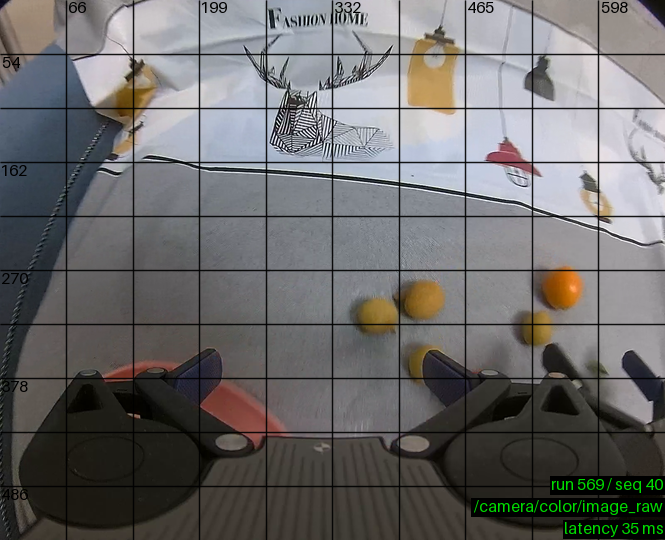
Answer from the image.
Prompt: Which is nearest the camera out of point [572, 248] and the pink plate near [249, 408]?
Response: The pink plate near [249, 408]

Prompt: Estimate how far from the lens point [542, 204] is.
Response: 27.0 cm

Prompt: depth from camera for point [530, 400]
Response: 6.9 cm

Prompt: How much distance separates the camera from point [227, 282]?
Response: 22.8 cm

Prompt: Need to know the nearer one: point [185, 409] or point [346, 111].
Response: Point [185, 409]

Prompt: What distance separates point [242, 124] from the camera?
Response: 29.7 cm

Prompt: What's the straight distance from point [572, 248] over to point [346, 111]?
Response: 28.8 cm

